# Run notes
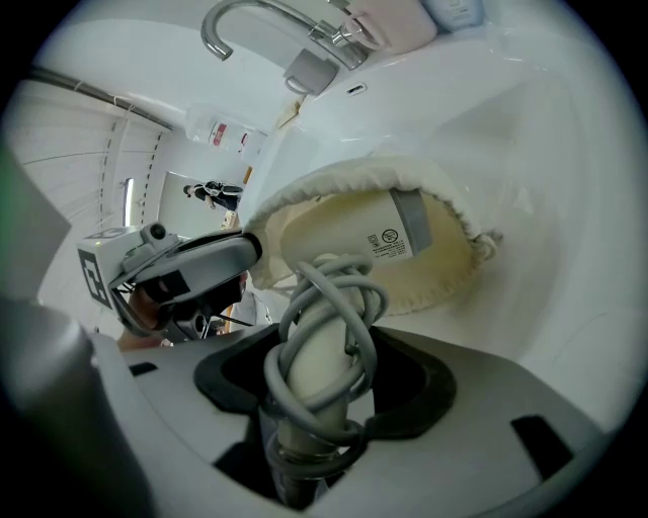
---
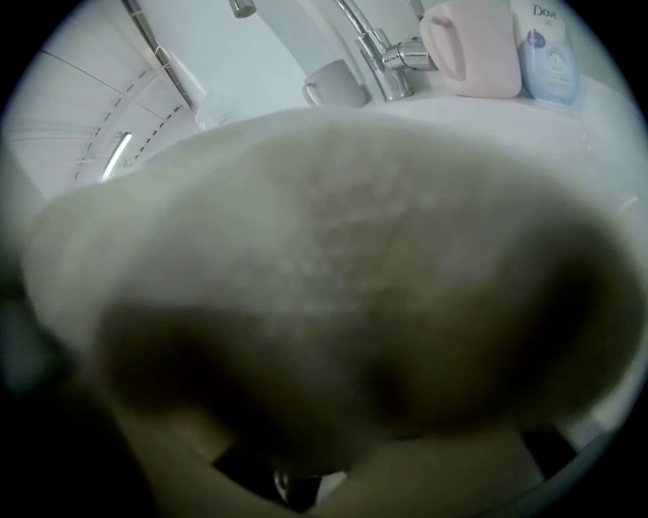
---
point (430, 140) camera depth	13.1 centimeters
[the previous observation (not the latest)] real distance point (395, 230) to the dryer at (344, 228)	3.4 centimeters
